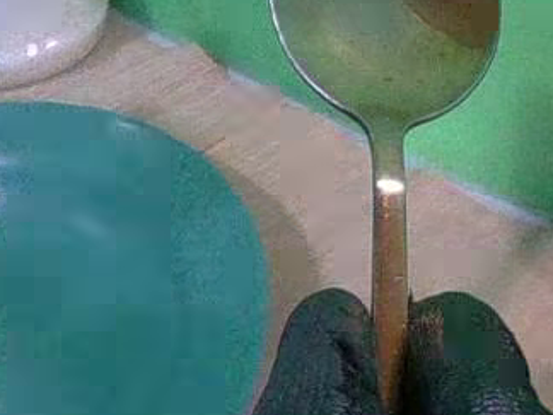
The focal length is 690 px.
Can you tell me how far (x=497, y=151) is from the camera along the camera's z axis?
0.775 feet

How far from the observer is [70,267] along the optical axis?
24.5 cm

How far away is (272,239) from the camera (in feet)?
0.841

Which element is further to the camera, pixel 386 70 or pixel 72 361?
pixel 72 361

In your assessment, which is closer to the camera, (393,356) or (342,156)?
(393,356)

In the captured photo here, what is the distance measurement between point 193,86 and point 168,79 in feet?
0.047

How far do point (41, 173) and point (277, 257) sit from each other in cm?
9.4

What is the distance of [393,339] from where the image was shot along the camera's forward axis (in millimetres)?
88

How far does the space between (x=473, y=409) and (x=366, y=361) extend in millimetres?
13

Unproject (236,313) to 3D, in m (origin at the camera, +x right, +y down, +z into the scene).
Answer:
(-0.012, 0.032, 0.209)

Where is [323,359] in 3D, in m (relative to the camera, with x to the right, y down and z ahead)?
(0.005, 0.016, 0.072)

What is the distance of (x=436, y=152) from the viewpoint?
0.258 meters

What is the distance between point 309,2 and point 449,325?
70 millimetres

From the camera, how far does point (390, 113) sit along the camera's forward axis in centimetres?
12.4

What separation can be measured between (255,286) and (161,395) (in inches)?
1.72

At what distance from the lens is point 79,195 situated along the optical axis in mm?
261

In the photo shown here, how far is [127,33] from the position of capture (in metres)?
0.371

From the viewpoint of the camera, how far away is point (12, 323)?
9.14 inches

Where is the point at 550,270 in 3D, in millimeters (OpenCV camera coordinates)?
(95, 22, 232)

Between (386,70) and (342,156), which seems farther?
(342,156)

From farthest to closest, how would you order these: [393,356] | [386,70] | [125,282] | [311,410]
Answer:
[125,282]
[386,70]
[393,356]
[311,410]

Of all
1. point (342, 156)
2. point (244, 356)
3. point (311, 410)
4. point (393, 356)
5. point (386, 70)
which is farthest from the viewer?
point (342, 156)

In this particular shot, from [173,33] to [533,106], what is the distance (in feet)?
0.626
